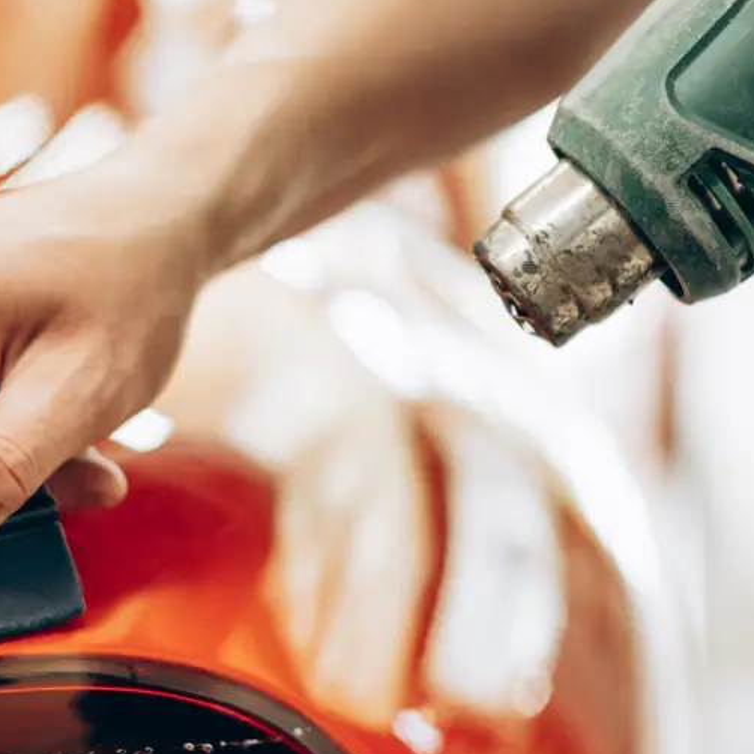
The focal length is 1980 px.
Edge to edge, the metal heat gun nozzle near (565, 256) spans 41 millimeters.
